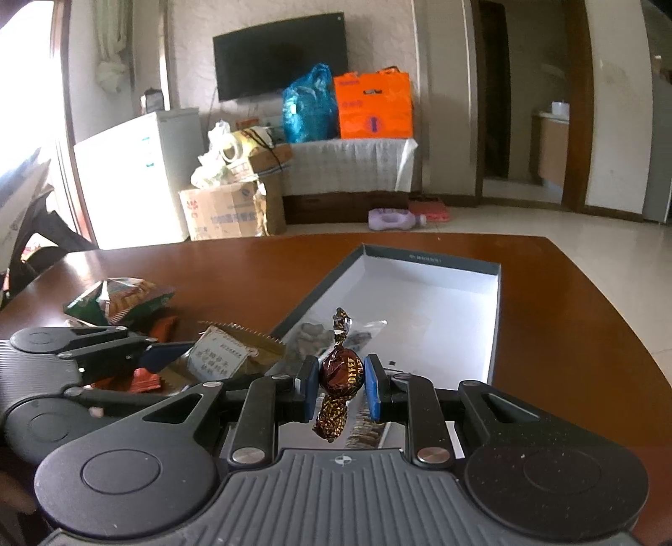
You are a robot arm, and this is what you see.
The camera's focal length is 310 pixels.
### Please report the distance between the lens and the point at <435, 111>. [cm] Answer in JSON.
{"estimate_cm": 178}

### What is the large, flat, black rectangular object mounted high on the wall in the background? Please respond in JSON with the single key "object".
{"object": "television"}

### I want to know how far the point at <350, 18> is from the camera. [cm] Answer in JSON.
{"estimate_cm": 152}

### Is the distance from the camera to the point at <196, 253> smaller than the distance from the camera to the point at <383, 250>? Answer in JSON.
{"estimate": false}

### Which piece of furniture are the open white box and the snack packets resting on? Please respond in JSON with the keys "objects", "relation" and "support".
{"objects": ["open white box", "snack packets"], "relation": "on", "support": "brown wooden table"}

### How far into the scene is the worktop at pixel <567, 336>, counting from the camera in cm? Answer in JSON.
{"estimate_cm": 26}

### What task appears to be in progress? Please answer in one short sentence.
The gripper appears to be picking up a wrapped candy, possibly to sort it into or out of the open box.

